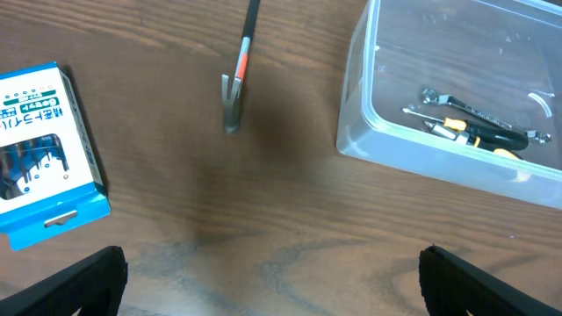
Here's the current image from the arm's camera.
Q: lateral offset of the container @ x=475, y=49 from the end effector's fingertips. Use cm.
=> 25.9 centimeters right
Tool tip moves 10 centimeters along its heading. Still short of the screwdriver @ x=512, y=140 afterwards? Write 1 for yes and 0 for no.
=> 1
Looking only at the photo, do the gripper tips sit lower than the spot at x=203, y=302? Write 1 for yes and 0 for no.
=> 0
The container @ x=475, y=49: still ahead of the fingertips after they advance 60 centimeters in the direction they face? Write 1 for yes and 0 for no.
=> 0
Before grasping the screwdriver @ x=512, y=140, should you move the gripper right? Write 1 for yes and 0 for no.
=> 1
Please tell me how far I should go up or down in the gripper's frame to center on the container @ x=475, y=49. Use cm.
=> 3.7 centimeters up
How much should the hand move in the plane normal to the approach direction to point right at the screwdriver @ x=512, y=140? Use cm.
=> 26.4 centimeters right / 5.2 centimeters down
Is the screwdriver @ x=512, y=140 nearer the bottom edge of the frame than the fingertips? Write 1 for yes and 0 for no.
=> 0
